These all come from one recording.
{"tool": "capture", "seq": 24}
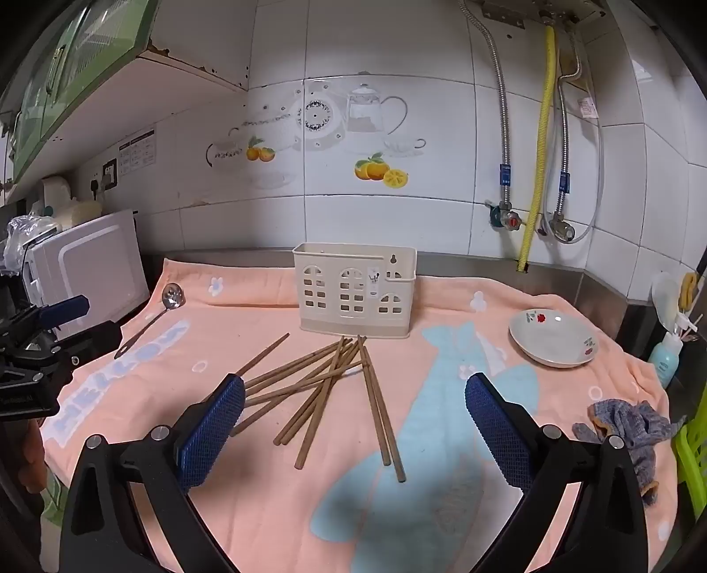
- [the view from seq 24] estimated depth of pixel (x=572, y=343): 0.374 m
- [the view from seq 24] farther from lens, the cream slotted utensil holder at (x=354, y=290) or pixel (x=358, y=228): pixel (x=358, y=228)
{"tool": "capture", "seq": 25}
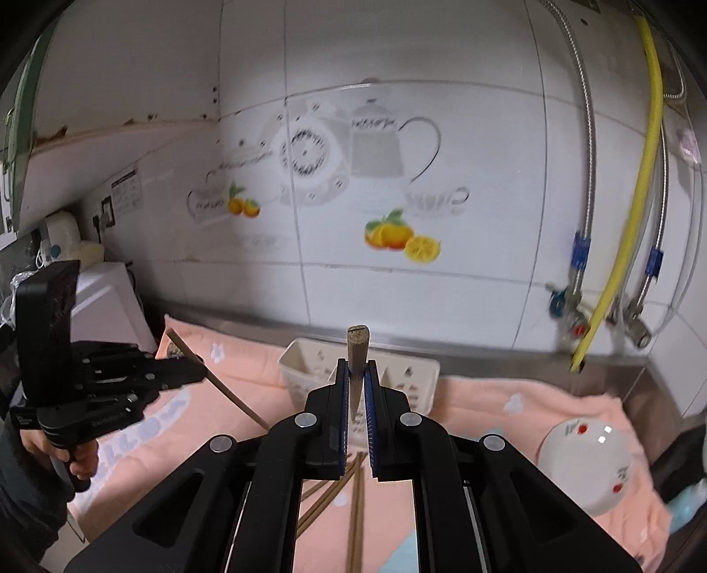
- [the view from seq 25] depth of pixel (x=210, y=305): 0.519 m
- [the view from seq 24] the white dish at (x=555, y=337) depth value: 0.406 m
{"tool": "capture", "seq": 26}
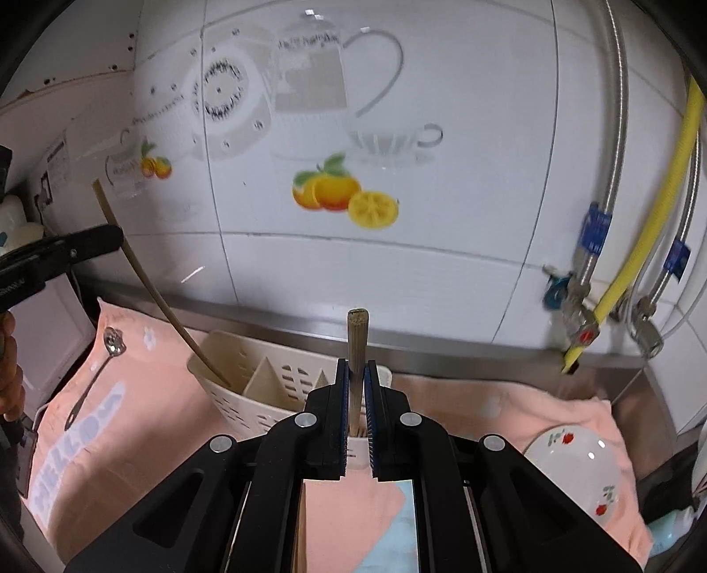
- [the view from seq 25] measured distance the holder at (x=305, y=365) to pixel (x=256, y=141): 0.335 m
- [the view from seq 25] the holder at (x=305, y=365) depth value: 0.382 m
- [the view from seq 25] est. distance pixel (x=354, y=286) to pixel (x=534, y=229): 0.260 m
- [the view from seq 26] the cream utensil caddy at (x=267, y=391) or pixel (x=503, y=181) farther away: the cream utensil caddy at (x=267, y=391)
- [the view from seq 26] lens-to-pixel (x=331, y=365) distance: 0.254 m
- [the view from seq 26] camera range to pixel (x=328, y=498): 0.251 m
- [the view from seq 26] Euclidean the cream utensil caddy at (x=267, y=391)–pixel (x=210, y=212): 0.211 m
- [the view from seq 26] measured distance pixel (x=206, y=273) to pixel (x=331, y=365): 0.214 m
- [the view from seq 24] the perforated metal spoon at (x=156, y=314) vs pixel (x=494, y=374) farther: the perforated metal spoon at (x=156, y=314)
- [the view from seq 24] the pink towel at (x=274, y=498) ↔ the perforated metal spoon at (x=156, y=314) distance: 0.514 m
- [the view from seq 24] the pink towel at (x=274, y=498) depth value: 0.197 m
